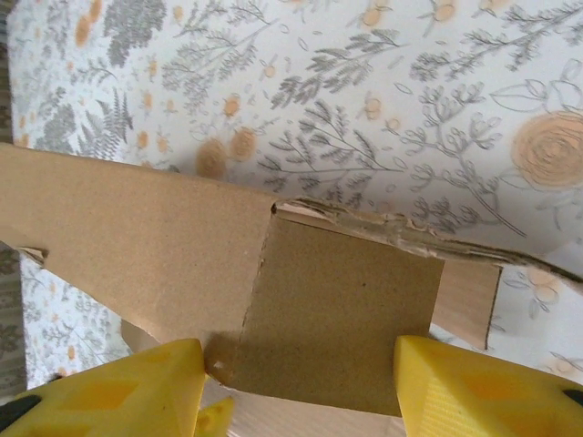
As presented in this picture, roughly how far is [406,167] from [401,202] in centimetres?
2.3

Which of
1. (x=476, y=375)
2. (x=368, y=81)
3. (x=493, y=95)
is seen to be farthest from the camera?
(x=368, y=81)

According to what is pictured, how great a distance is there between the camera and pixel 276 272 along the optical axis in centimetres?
9.5

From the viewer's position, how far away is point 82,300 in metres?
0.48

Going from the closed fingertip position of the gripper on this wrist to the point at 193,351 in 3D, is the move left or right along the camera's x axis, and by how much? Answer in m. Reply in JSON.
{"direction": "left", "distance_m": 0.026}

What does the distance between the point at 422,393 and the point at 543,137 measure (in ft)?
0.55

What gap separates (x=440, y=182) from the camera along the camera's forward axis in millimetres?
213

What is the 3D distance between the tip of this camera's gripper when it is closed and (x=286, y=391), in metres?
0.01

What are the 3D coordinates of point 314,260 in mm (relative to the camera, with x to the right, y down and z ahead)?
(5, 11, 95)

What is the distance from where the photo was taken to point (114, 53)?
43.0 cm

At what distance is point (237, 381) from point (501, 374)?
0.205 feet

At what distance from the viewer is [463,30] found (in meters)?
0.21

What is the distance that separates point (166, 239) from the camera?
0.393 feet

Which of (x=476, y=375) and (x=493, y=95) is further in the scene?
(x=493, y=95)

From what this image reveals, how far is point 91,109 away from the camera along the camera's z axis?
1.519 ft

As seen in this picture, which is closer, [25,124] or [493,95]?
[493,95]

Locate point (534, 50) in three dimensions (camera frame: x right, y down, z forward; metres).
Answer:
(0.127, -0.089, 0.186)

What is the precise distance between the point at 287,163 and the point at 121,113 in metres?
0.26

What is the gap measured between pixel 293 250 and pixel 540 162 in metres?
0.16

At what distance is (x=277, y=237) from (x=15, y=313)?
2.572 ft

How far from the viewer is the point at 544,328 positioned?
18.3 cm

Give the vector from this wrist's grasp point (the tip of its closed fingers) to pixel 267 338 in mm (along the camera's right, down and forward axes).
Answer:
(-8, -4, 1)

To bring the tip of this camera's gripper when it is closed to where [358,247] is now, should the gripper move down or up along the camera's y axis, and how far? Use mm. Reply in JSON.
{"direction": "up", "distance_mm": 28}

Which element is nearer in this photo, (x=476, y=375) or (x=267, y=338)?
(x=476, y=375)

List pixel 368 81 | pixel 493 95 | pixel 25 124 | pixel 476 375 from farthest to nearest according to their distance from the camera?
pixel 25 124
pixel 368 81
pixel 493 95
pixel 476 375

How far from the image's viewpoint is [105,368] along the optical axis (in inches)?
2.90

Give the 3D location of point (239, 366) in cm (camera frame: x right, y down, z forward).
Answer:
(-1.5, 3.9, 9.4)
